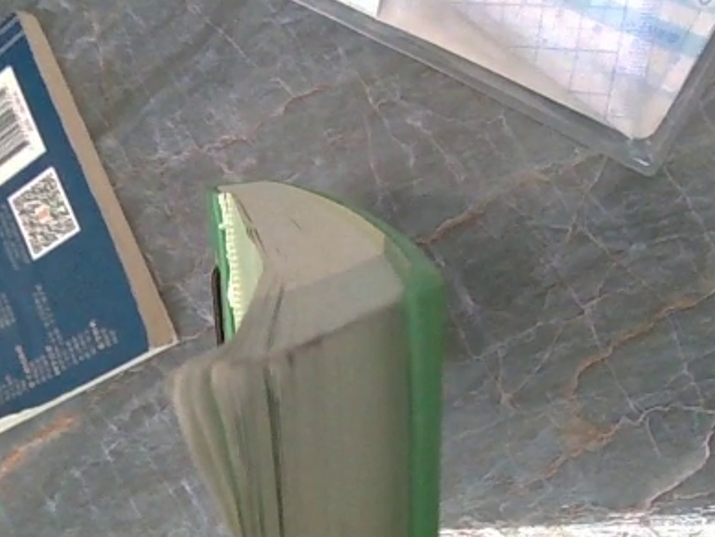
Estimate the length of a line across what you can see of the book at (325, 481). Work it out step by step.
True size ≈ 1.8 cm
Opposite edges: (205, 478), (437, 485)
Apparent size = √((437 − 205)² + (485 − 478)²) = 232 px
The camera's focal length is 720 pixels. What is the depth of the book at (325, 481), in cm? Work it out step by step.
Distance from the camera = focal length × true size / apparent size = 720 × 1.8 / 232 = 5.6 cm
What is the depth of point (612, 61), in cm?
17.9
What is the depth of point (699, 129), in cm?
18.1
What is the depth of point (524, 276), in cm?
20.4
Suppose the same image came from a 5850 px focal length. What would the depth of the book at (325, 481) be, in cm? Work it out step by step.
Distance from the camera = focal length × true size / apparent size = 5850 × 1.8 / 232 = 45.4 cm
